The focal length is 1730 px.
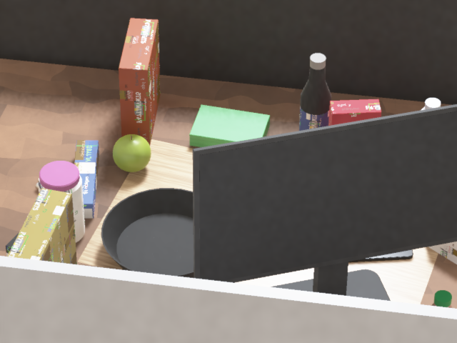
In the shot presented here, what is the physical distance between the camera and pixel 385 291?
3.127 metres

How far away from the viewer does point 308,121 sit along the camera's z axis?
3.353 meters

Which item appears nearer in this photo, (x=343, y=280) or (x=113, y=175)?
(x=343, y=280)

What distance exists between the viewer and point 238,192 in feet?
9.317

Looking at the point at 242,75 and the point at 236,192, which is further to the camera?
the point at 242,75

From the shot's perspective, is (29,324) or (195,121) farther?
(195,121)

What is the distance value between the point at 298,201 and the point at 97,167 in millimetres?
614

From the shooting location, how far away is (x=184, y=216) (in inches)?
129.23

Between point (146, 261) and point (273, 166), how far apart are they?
0.464 m

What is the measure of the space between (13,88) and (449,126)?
108.3 centimetres

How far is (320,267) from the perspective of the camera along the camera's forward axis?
119.03 inches

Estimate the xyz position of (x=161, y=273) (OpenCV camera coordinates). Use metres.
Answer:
(-0.124, 0.187, 3.168)

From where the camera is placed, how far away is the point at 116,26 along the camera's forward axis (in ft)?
11.763

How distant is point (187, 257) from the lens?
3199 millimetres

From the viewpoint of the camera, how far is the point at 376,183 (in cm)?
291.1

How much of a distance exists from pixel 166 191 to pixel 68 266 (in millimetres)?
865

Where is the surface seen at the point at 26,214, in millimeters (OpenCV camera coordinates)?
(-384, 81, 3292)

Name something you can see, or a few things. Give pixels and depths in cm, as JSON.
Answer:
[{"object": "bottle", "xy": [315, 96], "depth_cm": 331.8}]
